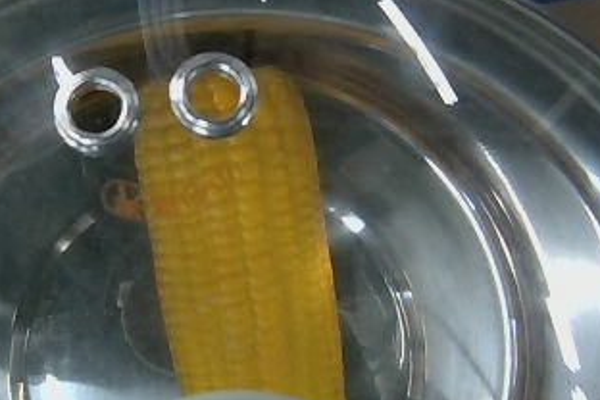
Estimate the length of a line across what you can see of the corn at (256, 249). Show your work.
Physical span ≈ 4.7 cm
Opposite edges: (155, 264), (328, 239)
Apparent span = √((328 − 155)² + (264 − 239)²) = 175 px
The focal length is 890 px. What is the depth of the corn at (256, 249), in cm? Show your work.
Depth = focal length × physical span / apparent span = 890 × 4.7 / 175 = 23.9 cm
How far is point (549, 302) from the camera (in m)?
0.237
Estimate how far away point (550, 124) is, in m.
0.198
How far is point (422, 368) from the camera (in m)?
0.275
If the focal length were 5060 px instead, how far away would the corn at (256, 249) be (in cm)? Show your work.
Depth = focal length × physical span / apparent span = 5060 × 4.7 / 175 = 135.9 cm
